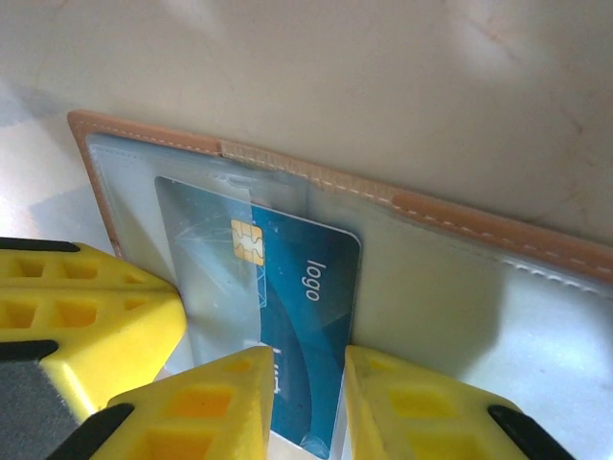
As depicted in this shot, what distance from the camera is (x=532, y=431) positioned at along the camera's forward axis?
0.06 meters

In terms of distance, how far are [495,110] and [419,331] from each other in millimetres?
45

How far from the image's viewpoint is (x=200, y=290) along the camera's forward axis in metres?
0.11

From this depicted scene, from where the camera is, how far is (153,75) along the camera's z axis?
0.09 metres

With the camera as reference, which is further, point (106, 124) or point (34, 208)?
point (34, 208)

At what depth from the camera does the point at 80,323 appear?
0.10 meters

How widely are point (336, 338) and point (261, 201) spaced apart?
0.04 metres

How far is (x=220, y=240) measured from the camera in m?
0.10

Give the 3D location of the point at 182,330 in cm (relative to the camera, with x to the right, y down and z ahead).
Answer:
(-3.9, 3.2, 12.0)

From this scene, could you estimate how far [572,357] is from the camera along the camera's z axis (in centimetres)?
6.2

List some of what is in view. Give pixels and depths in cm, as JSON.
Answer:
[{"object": "card holder", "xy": [316, 174], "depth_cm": 7.5}, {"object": "credit cards", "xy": [305, 288], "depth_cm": 8.8}]

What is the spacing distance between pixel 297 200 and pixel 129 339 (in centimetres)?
6.0

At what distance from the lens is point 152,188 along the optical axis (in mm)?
103

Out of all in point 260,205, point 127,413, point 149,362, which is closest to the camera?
point 127,413

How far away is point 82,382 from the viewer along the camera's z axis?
87mm

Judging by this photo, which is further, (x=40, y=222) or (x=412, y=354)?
(x=40, y=222)

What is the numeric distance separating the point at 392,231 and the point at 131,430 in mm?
54

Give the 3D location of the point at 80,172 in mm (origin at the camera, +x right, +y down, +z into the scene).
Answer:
(-84, -22, 140)
